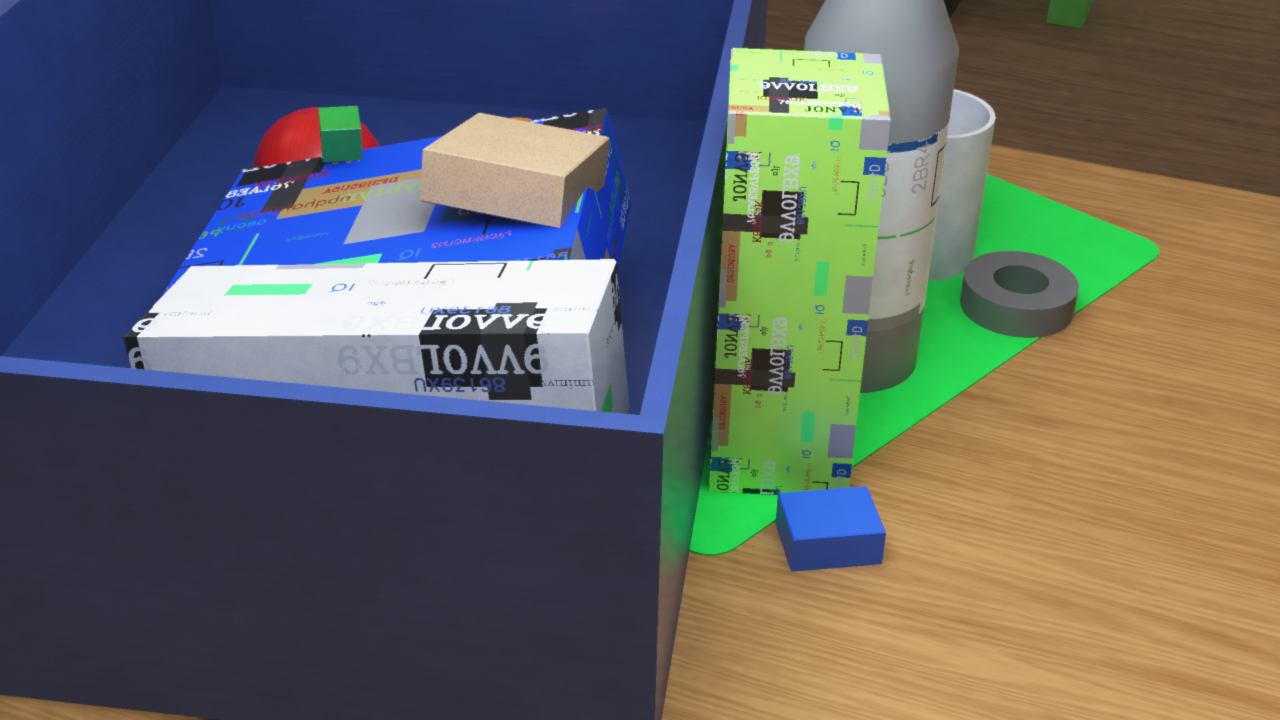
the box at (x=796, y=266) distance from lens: 29 inches.
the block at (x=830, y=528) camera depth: 30 inches.
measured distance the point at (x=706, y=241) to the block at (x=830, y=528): 6 inches.
